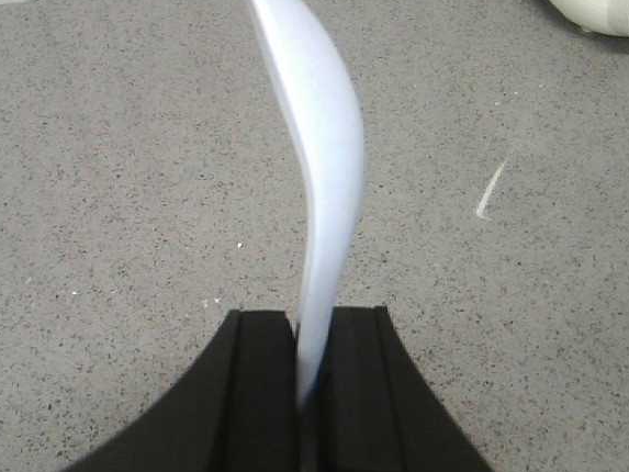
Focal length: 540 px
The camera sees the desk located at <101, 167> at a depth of 425 millimeters.
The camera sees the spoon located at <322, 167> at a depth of 95 millimeters.
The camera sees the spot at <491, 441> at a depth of 341 millimeters.
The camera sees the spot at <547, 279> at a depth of 396 millimeters.
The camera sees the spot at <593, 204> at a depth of 430 millimeters.
